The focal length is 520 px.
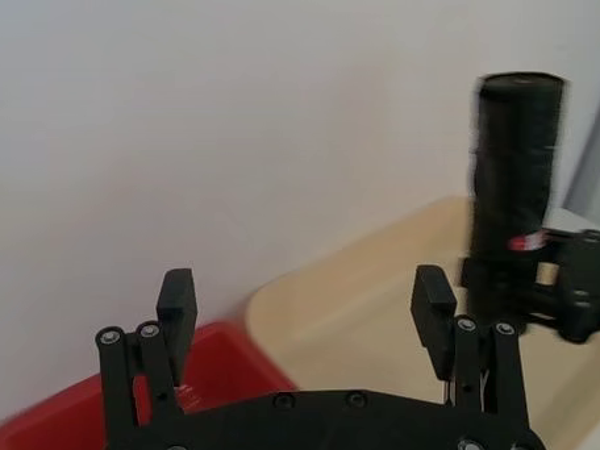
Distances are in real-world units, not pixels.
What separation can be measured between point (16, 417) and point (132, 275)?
118 millimetres

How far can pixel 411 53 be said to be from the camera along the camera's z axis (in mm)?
453

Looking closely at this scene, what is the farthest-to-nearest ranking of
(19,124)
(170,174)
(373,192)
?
(373,192) → (170,174) → (19,124)

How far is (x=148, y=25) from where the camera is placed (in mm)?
287

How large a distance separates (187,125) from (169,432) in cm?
25.3

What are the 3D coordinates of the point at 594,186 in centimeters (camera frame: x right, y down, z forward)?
(47.9, -6.3, 83.7)

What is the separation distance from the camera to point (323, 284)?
1.655 ft

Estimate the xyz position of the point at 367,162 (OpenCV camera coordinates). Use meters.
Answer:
(0.063, -0.058, 0.479)

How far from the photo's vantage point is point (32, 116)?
0.878 ft

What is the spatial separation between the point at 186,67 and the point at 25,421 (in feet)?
0.828

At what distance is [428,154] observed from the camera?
0.546 meters

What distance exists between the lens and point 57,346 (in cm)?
34.2

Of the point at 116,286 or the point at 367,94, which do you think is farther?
the point at 367,94

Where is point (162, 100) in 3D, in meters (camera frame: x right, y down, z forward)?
(-0.083, -0.075, 0.314)

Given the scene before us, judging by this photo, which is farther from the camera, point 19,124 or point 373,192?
point 373,192

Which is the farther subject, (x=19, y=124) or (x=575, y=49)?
(x=575, y=49)

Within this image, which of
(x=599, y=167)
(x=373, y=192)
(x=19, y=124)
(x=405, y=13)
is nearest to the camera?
(x=19, y=124)

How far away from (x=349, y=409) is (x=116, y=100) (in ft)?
0.793

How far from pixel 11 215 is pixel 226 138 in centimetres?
14.3

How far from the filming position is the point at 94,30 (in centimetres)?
27.0

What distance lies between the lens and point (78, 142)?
0.290 metres

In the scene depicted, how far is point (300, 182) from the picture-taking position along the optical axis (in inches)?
16.91

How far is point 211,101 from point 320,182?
13.9 centimetres
